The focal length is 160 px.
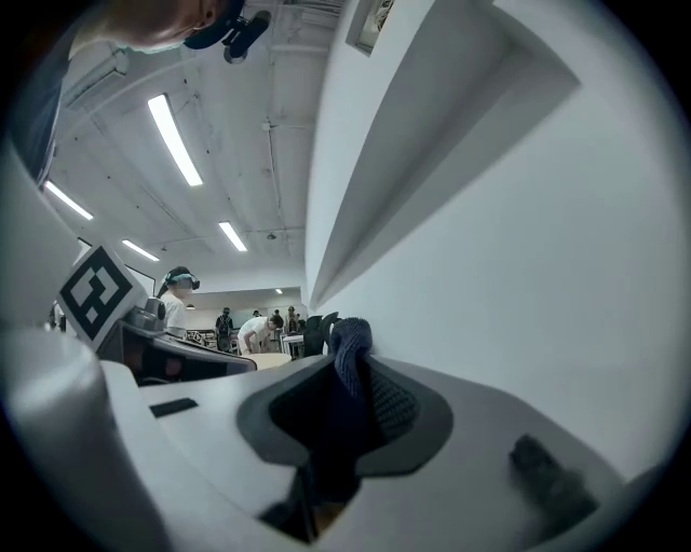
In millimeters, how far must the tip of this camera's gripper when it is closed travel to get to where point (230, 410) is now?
77

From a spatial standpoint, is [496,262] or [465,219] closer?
[496,262]

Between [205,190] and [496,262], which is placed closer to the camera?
[496,262]

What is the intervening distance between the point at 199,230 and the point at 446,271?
14.829 ft

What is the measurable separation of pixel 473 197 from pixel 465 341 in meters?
0.291

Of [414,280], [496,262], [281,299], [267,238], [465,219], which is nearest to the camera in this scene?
[496,262]

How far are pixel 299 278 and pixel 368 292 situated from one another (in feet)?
13.654

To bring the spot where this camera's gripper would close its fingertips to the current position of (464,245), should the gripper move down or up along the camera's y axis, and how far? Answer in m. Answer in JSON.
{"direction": "up", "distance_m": 0.116}

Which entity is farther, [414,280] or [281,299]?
[281,299]

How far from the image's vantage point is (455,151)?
0.842 ft

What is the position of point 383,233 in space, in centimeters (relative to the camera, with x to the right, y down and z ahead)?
(13.5, -16.4, 60.0)

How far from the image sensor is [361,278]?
877 mm

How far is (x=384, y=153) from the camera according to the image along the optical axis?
0.322m

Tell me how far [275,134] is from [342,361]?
2.261m

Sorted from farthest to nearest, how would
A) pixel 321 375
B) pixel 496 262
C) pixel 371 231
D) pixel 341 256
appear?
1. pixel 341 256
2. pixel 371 231
3. pixel 496 262
4. pixel 321 375

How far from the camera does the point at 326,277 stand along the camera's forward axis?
144.5cm

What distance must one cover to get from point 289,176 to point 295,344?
3.614m

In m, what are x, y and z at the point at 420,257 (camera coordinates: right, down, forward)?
(0.197, -0.053, 0.422)

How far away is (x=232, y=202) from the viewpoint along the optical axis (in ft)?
8.023

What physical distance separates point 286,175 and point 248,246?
2595mm

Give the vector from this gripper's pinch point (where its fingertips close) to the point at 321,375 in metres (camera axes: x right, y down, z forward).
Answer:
(-0.008, 0.001, -0.026)

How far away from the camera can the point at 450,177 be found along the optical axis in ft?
0.936

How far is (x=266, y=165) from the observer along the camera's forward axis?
1.960 metres

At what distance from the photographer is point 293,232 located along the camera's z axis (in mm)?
3532

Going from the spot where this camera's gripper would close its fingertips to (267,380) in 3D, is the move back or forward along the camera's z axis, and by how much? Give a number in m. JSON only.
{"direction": "back", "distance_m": 0.043}

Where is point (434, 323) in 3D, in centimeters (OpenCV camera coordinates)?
(22.2, 12.3, 38.2)

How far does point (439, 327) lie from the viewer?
0.365 meters
